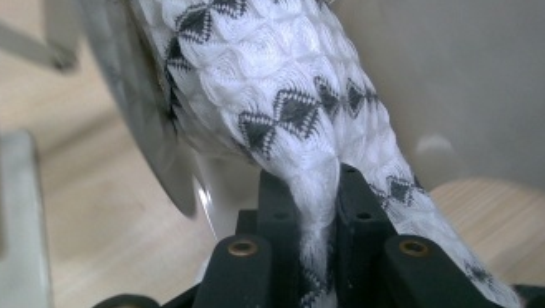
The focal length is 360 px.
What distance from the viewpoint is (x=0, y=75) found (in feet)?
0.680

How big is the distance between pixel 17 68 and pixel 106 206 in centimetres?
10.1

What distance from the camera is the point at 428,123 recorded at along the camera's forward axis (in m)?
0.213

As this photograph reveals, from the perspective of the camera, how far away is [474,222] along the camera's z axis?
0.637ft

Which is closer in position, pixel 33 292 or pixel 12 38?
pixel 12 38

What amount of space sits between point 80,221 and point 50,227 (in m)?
0.015

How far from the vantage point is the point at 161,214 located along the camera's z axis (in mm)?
186

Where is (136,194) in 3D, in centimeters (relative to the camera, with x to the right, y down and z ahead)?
(-7.2, 2.1, 18.9)

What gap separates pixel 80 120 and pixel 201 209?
0.086 m

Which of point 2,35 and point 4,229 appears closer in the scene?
point 2,35

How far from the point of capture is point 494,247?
0.190 meters

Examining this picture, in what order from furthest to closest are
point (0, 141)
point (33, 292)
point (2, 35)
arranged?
point (0, 141) > point (33, 292) > point (2, 35)

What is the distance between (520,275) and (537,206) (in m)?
0.042

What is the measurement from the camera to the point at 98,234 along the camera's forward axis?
0.594ft

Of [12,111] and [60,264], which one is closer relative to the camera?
[60,264]

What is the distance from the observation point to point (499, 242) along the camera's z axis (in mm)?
191

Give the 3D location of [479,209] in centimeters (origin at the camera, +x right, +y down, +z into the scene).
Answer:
(11.5, 3.1, 19.7)

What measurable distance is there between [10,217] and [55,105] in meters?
0.065

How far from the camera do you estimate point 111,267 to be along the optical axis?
6.92 inches

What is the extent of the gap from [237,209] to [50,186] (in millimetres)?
99

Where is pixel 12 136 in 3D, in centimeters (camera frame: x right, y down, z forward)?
(-14.2, -0.9, 19.5)

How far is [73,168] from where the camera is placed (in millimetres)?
192

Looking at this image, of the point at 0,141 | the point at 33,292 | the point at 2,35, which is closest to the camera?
the point at 2,35
